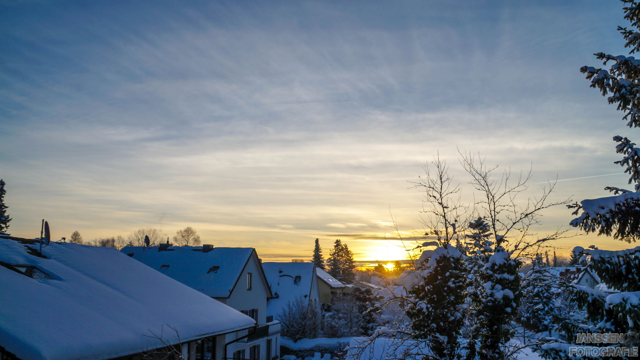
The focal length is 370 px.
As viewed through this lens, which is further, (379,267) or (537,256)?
(379,267)

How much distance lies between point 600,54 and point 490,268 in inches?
240

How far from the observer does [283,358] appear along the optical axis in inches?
1325

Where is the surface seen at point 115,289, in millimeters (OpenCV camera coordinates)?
(-6369, 3402, 11609)

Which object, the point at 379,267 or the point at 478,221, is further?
the point at 478,221

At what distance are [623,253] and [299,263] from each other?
4021 cm

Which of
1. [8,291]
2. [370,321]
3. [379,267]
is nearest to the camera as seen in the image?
[8,291]

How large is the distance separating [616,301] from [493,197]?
151 inches

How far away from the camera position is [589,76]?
9.37 m

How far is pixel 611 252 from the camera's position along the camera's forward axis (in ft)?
28.0

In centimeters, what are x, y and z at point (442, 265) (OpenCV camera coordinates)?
(343, 238, 1045)

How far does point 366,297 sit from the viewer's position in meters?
39.2

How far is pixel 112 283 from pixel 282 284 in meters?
32.4

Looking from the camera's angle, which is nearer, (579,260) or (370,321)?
(579,260)

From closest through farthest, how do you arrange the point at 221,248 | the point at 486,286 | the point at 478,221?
the point at 486,286 → the point at 478,221 → the point at 221,248

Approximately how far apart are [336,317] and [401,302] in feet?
116

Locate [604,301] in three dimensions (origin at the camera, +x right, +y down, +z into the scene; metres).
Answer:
(6.68, 2.86, 8.77)

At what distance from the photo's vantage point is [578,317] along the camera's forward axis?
29312 millimetres

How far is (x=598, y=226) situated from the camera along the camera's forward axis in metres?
8.29

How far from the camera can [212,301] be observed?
15383 millimetres

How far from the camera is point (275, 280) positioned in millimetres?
43844

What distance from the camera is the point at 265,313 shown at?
33.0 meters

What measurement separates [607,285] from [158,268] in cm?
2881
